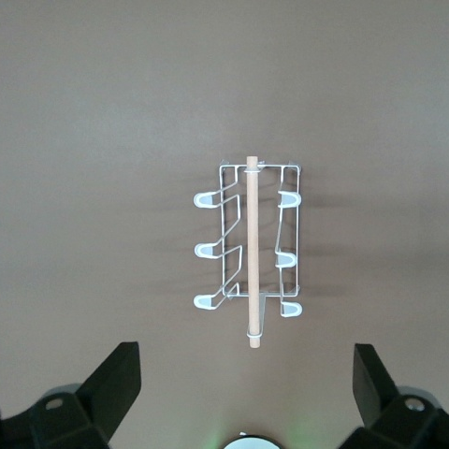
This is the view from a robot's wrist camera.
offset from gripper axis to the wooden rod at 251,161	Left: 1.2cm, then up: 11.8cm.
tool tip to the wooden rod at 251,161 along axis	28.0cm.
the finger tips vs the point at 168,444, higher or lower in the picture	Higher.
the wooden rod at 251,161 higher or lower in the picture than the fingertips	Higher.
